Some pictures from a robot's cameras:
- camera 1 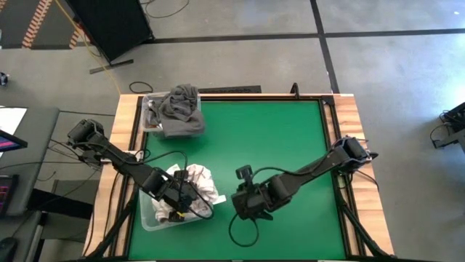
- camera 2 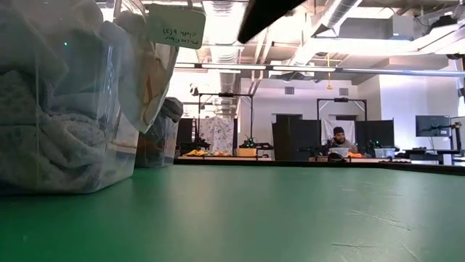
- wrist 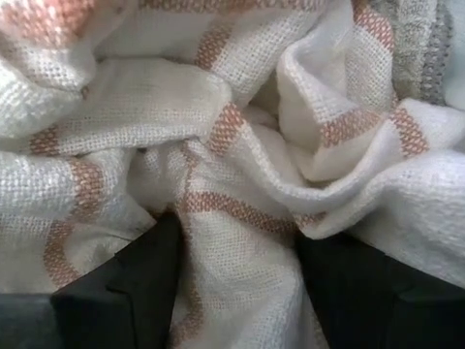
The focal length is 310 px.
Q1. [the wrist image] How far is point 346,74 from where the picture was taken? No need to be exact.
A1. 0.09 m from the camera.

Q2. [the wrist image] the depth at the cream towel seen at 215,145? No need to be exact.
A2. I'd say 0.08 m.

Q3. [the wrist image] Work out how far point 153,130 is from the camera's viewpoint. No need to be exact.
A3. Point 153,130 sits about 0.08 m away.

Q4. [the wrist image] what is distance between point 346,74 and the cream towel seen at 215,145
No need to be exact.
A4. ~0.04 m

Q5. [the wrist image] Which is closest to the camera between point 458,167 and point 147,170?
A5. Point 458,167 is nearer.

